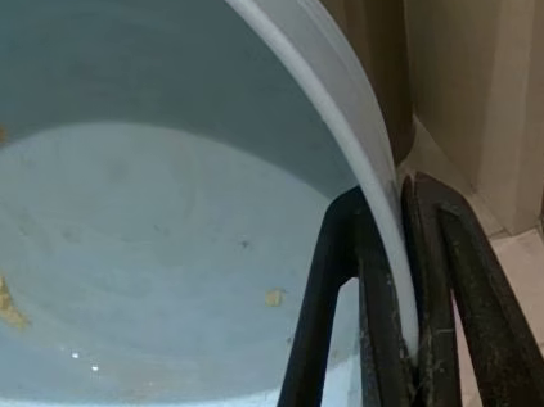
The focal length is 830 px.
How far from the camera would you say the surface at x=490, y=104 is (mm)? 937mm
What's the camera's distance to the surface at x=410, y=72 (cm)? 111.5cm
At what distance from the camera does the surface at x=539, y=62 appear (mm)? 833mm
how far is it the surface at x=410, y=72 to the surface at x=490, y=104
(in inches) 7.8in
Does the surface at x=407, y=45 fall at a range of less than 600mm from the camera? no
